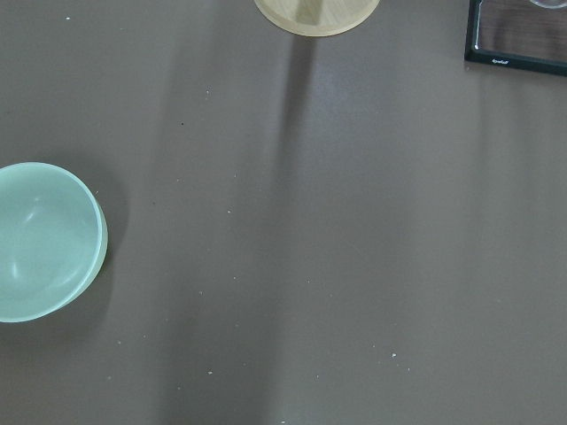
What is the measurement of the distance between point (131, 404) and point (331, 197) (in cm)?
26.4

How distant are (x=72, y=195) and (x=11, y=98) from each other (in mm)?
149

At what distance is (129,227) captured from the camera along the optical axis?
0.399m

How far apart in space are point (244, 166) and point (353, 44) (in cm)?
17.8

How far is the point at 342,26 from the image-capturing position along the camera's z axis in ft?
1.436

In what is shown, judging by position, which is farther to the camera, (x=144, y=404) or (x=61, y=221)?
(x=61, y=221)

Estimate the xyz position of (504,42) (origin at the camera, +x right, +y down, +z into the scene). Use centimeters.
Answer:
(23.0, -17.7, 42.7)

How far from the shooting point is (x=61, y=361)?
0.374 metres

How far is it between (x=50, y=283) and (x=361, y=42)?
39.4 centimetres

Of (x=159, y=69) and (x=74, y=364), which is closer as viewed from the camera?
(x=74, y=364)

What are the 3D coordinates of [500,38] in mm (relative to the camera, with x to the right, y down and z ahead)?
(226, -181, 428)

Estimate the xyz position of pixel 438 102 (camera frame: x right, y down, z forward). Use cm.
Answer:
(16.0, -11.3, 42.3)

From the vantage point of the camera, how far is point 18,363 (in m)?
0.374

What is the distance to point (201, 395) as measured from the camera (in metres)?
0.366

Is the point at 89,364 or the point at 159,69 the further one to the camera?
the point at 159,69

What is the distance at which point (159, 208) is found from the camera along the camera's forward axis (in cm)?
40.3

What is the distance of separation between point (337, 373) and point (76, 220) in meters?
0.283

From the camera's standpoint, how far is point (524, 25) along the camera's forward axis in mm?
431

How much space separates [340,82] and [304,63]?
0.044 m

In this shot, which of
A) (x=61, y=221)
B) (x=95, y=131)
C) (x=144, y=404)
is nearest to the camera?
(x=144, y=404)

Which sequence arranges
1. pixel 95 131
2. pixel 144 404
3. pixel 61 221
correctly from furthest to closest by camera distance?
pixel 95 131, pixel 61 221, pixel 144 404

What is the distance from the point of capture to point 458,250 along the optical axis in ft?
1.283

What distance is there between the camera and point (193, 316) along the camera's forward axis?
1.250 feet
